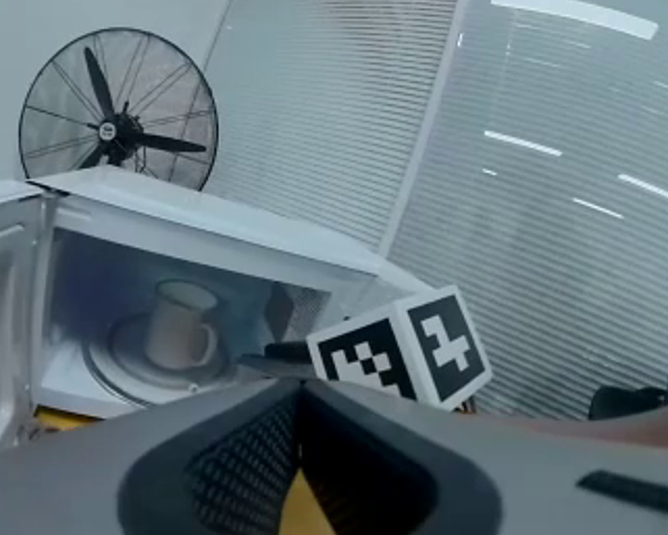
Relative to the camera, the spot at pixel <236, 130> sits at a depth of 1.165 m.
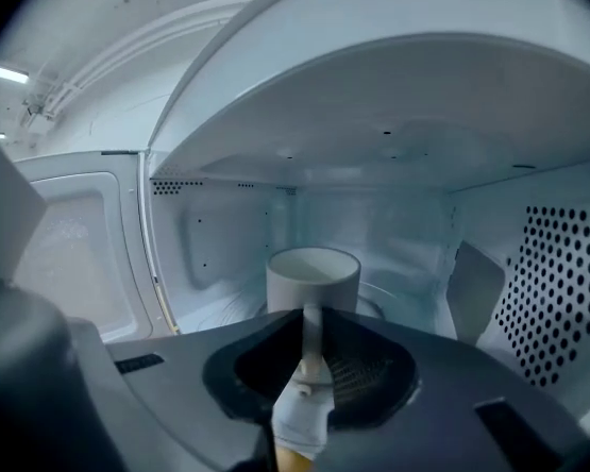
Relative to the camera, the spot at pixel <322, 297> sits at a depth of 0.109 m.
